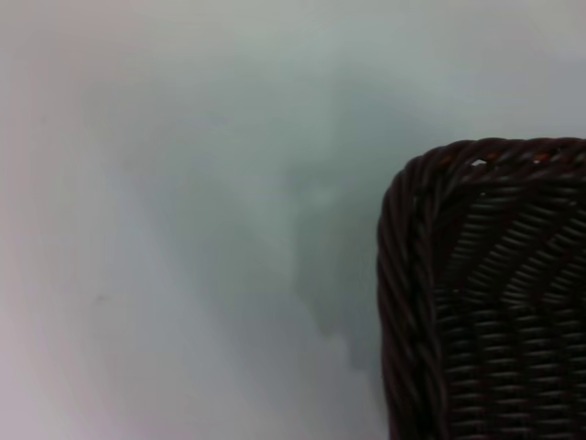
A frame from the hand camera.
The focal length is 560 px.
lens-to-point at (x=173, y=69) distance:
13.4in
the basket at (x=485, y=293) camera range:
11.6in
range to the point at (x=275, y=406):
11.0in
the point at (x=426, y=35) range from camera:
14.5in
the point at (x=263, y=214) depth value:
12.3in
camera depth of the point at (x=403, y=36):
14.4in
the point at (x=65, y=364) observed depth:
10.8in
